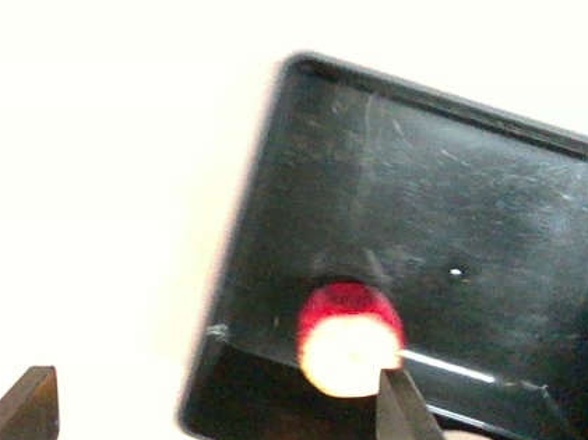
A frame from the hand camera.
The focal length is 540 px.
### Width of the apple near (351, 335) please. Answer in cm.
6.8cm.

### From this vantage point, how far off is the apple near (351, 335)? Answer in cm.
33.8cm.

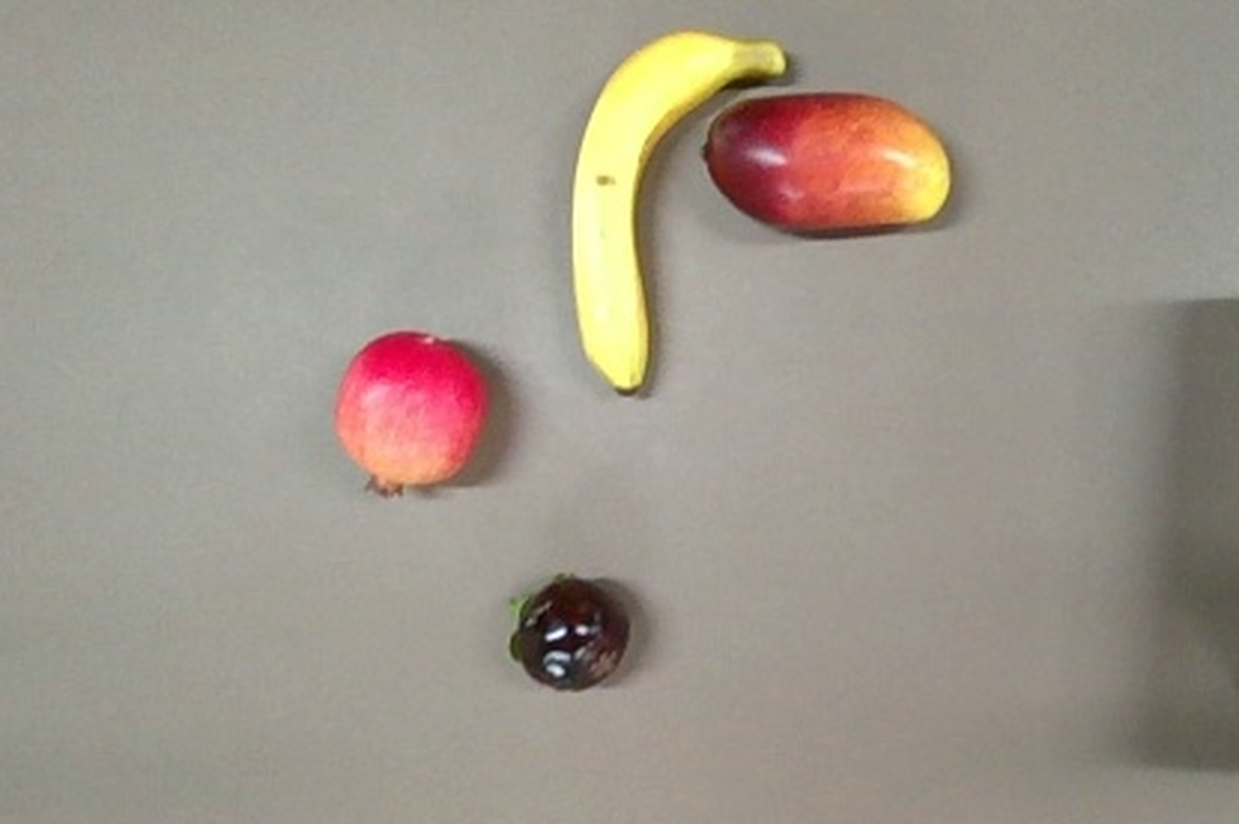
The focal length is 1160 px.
### Width of the pinkish-red round fruit near (410, 404) please. Answer in cm.
7.3cm.

### From this vantage point, how far off is the banana? Answer in cm.
57.4cm.

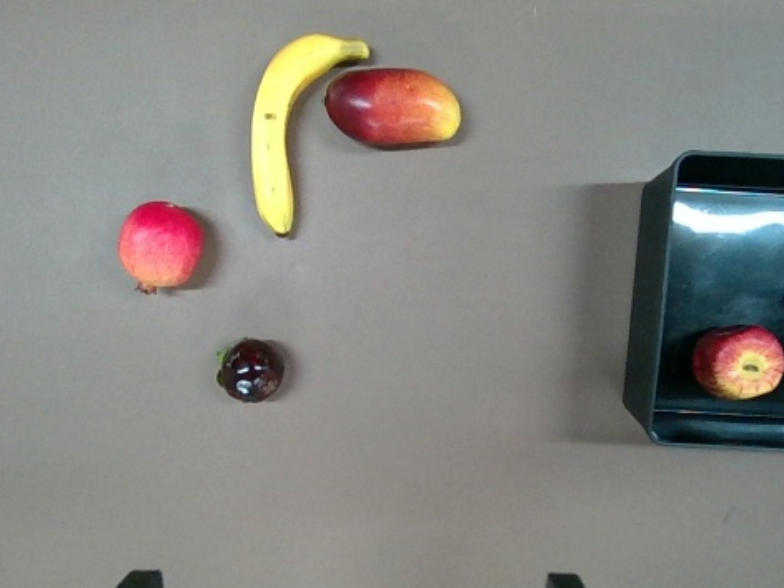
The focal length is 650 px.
### From this vantage point, how far off is the apple near (739, 360)? Answer in cm.
56.2cm.

